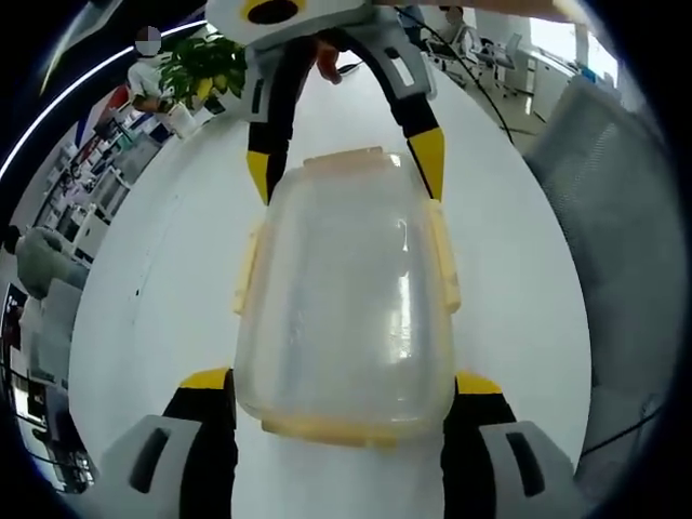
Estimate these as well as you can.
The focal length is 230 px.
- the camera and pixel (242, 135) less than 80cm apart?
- yes
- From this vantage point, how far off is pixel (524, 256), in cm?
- 15.8cm
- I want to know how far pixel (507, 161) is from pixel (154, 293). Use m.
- 0.520m
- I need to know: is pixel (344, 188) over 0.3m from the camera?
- no
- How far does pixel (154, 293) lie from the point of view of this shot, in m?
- 0.252m
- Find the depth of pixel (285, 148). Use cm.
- 15.7cm
